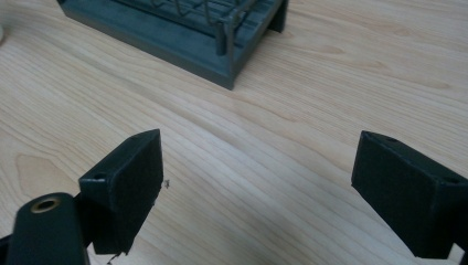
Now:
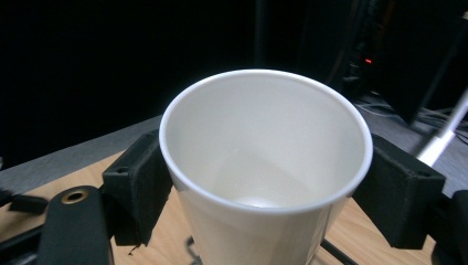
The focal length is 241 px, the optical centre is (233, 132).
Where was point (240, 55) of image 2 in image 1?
out of view
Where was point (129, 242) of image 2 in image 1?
on the gripper
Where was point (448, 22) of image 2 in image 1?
out of view
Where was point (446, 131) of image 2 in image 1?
out of view
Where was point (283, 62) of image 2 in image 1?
out of view
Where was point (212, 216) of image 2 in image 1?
moved
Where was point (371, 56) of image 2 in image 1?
out of view
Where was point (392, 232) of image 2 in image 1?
on the gripper
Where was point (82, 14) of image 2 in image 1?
out of view
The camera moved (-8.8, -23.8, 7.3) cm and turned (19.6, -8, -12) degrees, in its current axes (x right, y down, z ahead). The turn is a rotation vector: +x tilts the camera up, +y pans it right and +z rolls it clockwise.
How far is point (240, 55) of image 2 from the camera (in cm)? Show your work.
Same point in image 1: out of view, so can't triangulate
Depth ~ 124.6 cm
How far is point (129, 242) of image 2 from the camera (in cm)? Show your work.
Same point in image 1: it moves with the camera, so can't triangulate
Depth ~ 7.1 cm
